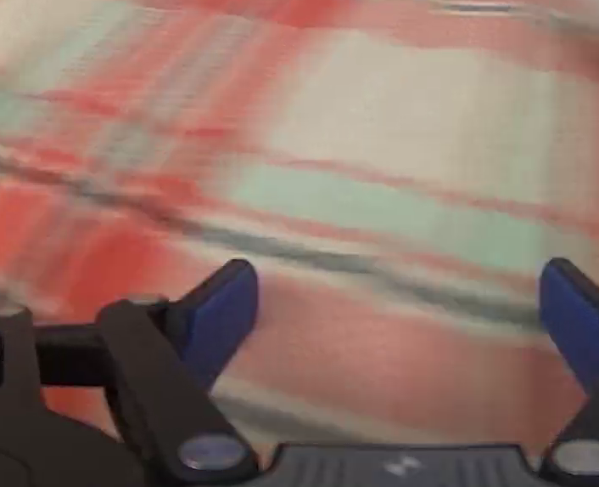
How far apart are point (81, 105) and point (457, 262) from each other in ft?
0.499

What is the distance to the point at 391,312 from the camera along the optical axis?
0.546 ft

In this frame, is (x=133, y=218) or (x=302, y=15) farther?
(x=302, y=15)

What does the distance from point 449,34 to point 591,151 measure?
0.087 m

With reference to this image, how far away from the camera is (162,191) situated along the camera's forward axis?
20.1 cm

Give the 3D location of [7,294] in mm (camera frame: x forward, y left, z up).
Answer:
(174, 87, -18)

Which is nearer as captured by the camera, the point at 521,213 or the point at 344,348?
the point at 344,348

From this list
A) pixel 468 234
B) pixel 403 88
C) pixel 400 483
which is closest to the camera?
pixel 400 483

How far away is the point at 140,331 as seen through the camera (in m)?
0.095

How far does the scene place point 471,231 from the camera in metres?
0.183

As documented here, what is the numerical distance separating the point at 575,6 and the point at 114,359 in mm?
272

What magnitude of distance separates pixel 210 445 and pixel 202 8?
249 millimetres

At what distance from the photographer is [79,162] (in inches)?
8.30

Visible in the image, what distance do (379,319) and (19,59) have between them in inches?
7.82

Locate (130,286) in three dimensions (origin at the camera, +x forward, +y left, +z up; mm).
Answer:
(177, 48, -13)

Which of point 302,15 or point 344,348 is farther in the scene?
point 302,15

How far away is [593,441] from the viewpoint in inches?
2.50

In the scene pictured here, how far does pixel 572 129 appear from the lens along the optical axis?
210mm

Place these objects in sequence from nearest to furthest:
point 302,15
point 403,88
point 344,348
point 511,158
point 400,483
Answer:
point 400,483, point 344,348, point 511,158, point 403,88, point 302,15

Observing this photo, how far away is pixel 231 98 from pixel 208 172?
0.133 ft

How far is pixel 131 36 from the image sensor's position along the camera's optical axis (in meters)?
0.265

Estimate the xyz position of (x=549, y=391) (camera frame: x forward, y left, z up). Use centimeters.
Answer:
(14.7, -6.0, -3.9)

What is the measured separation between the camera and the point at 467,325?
162mm
